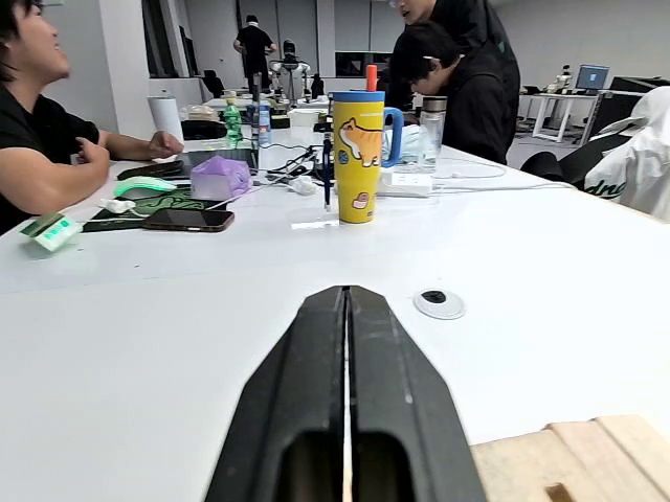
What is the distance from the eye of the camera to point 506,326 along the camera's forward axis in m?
0.33

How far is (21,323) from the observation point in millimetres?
324

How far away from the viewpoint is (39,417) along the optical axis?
0.23 metres

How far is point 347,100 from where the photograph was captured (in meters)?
0.48

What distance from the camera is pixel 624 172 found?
1081 mm

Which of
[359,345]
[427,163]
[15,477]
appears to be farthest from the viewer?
[427,163]

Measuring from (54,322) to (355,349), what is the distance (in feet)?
1.30

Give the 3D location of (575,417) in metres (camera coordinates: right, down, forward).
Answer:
(0.176, 0.109, 0.240)

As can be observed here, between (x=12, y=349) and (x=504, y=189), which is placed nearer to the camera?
(x=12, y=349)

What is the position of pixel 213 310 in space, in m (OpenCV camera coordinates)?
(-0.140, 0.039, 0.344)

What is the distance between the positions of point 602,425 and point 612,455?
0.02 meters

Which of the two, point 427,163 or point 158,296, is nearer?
point 158,296

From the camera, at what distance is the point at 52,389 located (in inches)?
10.11

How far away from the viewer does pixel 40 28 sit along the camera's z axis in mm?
718

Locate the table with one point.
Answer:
(283, 277)

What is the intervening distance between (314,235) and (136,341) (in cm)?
28.2

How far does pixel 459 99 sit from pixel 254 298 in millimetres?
1215

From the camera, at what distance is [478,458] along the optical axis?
0.618ft
